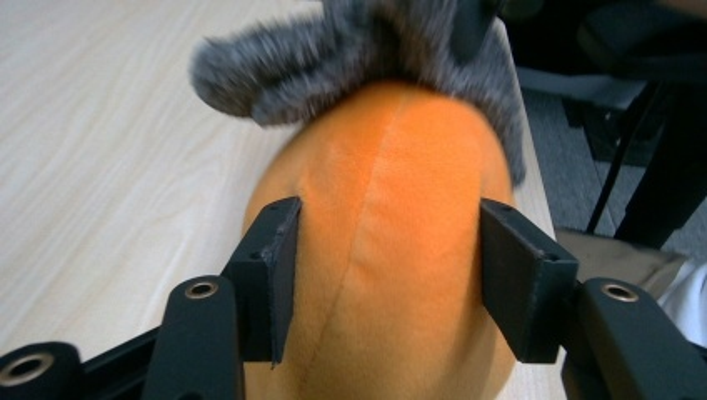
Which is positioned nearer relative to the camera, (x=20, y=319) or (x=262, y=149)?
(x=20, y=319)

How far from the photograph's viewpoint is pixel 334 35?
11.3 centimetres

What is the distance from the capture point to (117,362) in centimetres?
6.0

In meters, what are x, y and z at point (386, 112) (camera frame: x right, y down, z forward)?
(0.009, -0.024, 0.097)

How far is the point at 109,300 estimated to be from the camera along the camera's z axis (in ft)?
0.640

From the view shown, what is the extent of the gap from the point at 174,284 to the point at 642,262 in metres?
0.373

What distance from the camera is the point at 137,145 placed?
0.271 m

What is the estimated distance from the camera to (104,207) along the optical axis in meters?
0.235

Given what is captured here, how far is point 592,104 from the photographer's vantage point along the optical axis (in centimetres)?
136.7

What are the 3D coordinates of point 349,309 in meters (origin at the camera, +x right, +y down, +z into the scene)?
(-0.001, 0.024, 0.079)

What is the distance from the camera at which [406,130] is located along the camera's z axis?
0.109 metres

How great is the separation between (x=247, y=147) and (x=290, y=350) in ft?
0.697

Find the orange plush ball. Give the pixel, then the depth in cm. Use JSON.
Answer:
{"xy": [392, 167], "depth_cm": 9.2}

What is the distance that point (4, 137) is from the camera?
27.4cm

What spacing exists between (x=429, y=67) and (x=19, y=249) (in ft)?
0.837

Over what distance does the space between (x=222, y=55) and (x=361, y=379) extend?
10.3 cm

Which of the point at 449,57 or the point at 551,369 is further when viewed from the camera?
the point at 551,369

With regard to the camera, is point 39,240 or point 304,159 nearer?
point 304,159

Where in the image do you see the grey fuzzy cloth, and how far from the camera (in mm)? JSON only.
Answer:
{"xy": [334, 57], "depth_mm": 116}
